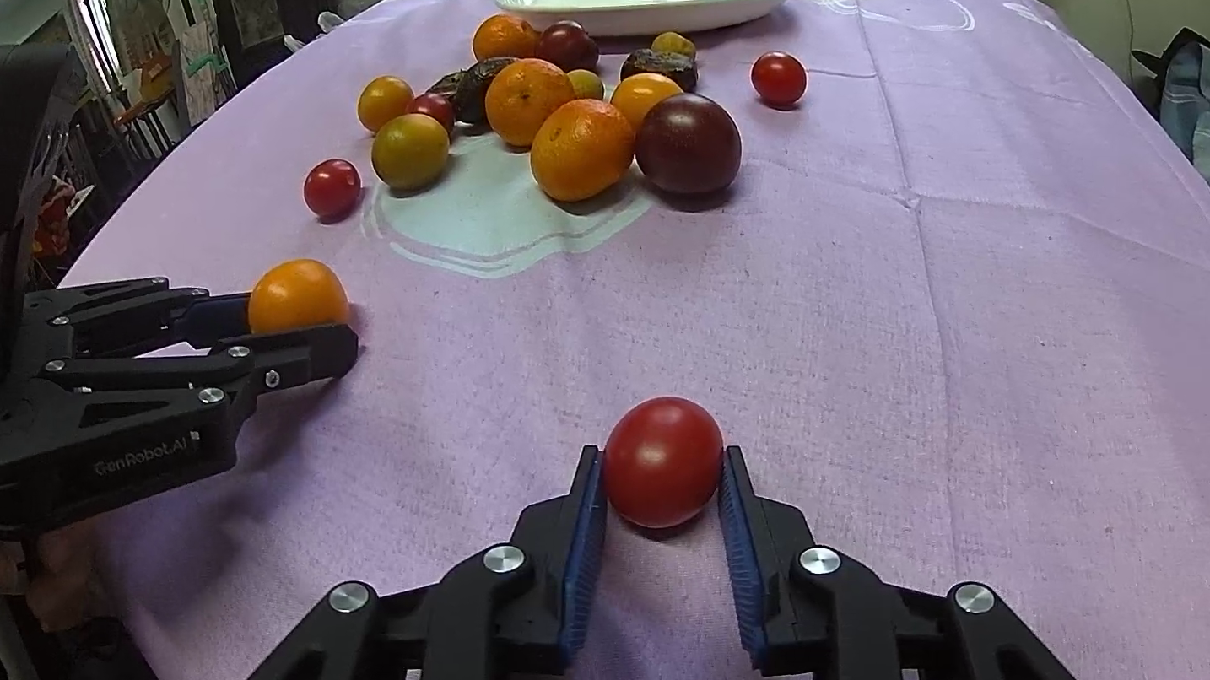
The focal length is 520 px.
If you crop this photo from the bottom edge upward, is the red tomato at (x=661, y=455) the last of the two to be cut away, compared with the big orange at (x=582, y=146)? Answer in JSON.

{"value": "no"}

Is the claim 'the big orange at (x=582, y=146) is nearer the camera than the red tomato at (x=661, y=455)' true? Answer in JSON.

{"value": "no"}

